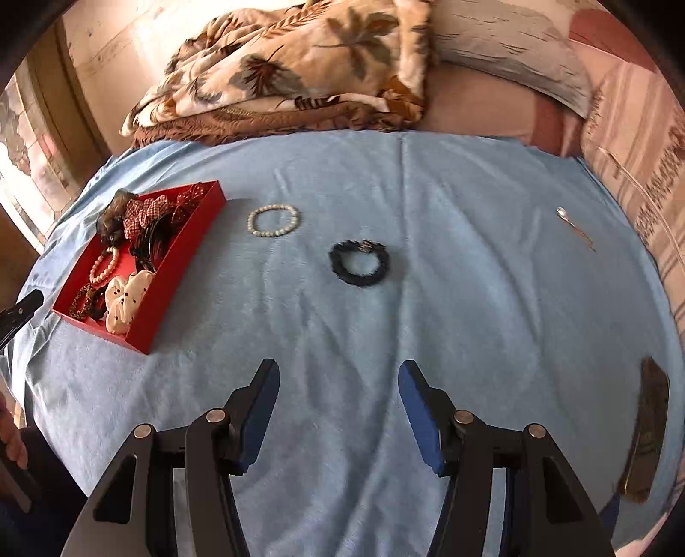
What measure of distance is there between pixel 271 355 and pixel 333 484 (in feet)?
0.36

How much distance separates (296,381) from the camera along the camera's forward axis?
18.6cm

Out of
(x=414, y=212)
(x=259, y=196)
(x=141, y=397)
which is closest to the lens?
(x=141, y=397)

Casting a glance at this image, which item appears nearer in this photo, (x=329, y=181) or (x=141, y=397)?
(x=141, y=397)

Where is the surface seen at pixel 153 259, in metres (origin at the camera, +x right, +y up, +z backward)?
(-0.198, 0.039, -0.230)

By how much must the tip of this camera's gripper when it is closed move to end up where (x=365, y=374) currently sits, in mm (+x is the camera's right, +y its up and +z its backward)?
(19, -21, -56)

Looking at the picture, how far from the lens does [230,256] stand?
0.27 m

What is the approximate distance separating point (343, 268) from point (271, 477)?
18.5 centimetres

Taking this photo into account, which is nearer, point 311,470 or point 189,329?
point 311,470

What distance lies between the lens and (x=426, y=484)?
13.3 cm

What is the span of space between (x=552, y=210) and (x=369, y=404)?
1.149ft

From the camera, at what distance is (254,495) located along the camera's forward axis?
0.445 feet

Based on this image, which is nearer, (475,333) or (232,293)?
(475,333)

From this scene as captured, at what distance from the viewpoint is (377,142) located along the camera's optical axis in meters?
0.38

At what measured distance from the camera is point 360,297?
22.4cm

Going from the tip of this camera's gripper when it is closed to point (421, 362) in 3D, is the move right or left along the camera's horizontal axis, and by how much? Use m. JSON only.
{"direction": "right", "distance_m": 0.061}

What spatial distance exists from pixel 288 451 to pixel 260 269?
6.72 inches

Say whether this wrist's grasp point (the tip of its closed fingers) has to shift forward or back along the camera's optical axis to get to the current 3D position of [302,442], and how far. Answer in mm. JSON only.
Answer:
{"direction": "forward", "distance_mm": 29}

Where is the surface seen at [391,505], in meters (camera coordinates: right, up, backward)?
(0.035, -0.136, -0.127)

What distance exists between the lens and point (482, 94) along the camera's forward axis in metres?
0.34

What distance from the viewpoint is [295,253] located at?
0.26m

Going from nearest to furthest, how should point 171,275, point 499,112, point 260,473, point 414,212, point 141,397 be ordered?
point 260,473
point 141,397
point 171,275
point 414,212
point 499,112

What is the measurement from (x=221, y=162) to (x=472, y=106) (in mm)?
493

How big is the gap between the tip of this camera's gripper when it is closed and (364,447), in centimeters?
7.1

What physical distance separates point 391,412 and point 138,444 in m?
0.15

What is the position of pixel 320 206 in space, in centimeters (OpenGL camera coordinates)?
(-2.1, 10.4, -29.5)

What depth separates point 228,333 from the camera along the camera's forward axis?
0.21 metres
